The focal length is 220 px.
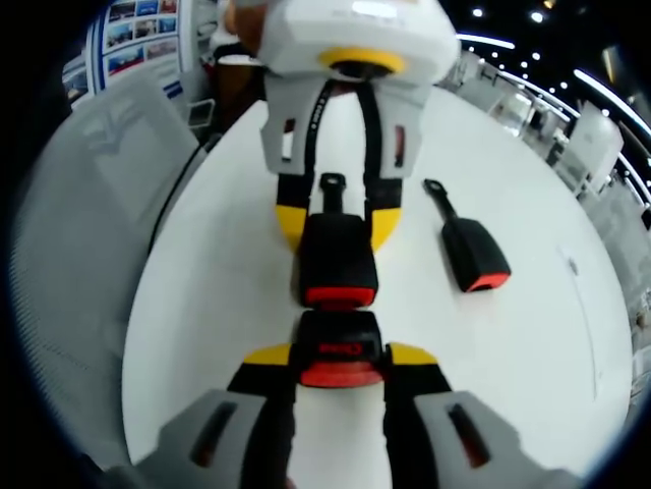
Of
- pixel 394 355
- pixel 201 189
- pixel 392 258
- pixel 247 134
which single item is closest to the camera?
pixel 394 355

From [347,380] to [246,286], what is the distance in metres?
0.097

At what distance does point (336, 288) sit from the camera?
124mm

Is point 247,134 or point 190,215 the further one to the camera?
point 247,134

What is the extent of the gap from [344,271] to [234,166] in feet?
0.696

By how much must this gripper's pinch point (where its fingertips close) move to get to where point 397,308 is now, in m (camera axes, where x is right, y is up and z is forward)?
(0.043, 0.019, 0.023)

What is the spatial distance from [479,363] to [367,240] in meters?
0.133

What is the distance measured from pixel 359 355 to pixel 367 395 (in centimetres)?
3.7

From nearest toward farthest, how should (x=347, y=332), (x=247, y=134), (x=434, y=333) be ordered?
(x=347, y=332) → (x=434, y=333) → (x=247, y=134)

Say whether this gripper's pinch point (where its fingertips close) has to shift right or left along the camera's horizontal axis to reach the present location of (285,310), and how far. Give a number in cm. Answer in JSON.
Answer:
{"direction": "left", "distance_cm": 3.7}

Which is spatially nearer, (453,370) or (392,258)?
(453,370)

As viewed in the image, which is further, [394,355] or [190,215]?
[190,215]

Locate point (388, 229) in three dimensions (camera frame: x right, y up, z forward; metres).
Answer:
(0.040, 0.014, 0.151)

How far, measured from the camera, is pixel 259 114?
0.365m

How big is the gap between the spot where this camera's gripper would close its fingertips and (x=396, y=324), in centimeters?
4.4

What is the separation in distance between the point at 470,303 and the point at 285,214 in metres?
0.165

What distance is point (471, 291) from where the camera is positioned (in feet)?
0.519

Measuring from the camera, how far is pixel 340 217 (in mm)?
163

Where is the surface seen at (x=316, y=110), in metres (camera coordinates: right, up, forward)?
(-0.009, 0.081, 0.106)

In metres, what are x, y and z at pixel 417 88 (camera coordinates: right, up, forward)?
(0.049, 0.092, 0.090)

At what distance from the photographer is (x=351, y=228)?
154 millimetres

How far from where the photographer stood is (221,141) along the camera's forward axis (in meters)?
0.289

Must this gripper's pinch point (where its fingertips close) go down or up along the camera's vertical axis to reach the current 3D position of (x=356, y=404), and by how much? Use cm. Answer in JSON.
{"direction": "down", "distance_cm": 3.4}

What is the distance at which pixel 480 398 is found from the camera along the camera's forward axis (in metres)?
0.103

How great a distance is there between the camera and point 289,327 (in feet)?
0.444

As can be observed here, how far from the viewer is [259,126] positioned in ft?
1.053

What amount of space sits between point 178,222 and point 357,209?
188 millimetres
